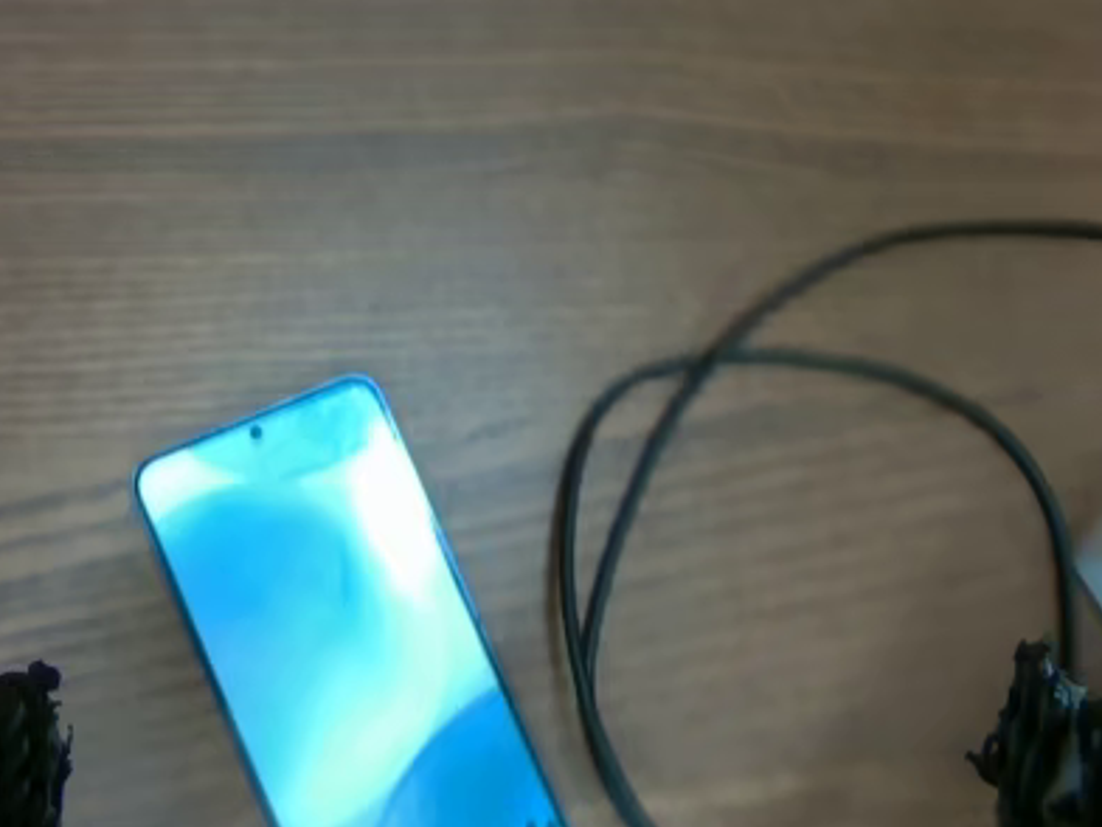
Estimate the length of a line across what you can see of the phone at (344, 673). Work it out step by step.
True size: about 7.3 cm
Edges: (233, 721), (476, 618)
Apparent size = sqrt((476 - 233)^2 + (721 - 618)^2) = 264 px
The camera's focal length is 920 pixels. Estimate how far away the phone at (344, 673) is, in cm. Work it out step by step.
Depth = focal length * true size / apparent size = 920 * 7.3 / 264 = 25.4 cm
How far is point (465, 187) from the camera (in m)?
0.294
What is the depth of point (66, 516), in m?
0.257
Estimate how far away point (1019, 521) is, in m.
0.317
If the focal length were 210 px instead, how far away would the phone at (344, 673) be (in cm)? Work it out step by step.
Depth = focal length * true size / apparent size = 210 * 7.3 / 264 = 5.8 cm
